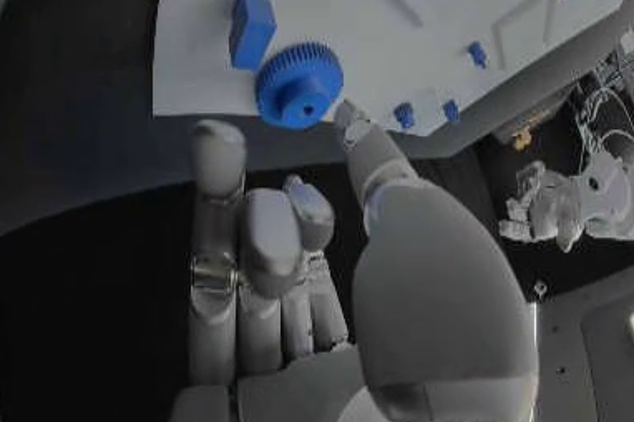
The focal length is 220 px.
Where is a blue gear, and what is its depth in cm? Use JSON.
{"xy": [299, 85], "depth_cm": 12.0}
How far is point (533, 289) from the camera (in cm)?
190.6
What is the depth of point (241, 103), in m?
0.132
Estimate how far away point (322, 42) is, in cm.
11.7
